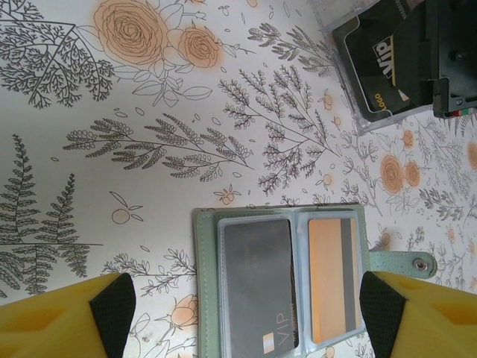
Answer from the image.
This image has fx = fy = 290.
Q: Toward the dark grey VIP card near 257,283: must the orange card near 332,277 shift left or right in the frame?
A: Left.
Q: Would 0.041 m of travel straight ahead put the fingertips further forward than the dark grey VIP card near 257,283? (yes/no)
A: No.
